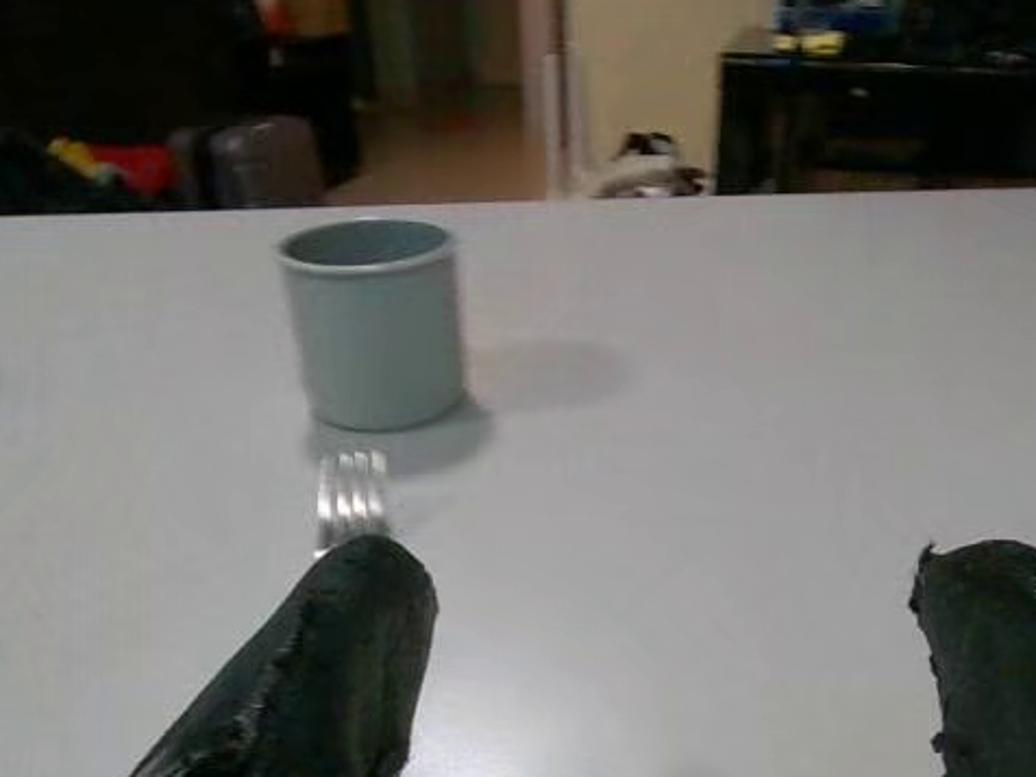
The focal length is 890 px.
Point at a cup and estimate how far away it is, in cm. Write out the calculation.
Position in the image: (371, 323)
Edges: (294, 333), (459, 318)
Size in the image = sqrt((459 - 294)^2 + (333 - 318)^2) = 166 px
Actual size: about 7.1 cm
Distance = focal length * actual size / size in the image = 890 * 7.1 / 166 = 38.1 cm
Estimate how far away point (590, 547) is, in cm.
32.4
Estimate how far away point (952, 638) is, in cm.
9.1
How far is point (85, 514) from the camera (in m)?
0.343
